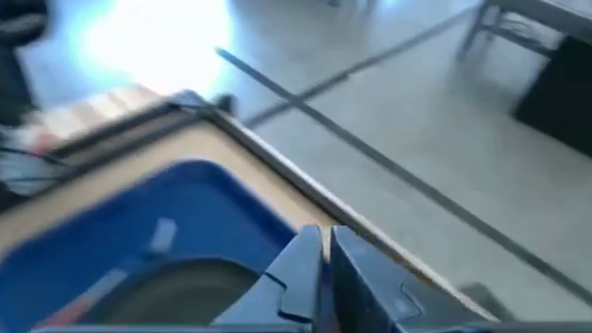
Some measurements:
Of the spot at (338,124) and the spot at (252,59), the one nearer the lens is the spot at (338,124).
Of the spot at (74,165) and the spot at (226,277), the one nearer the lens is the spot at (226,277).
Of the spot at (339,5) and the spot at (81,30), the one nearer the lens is the spot at (81,30).
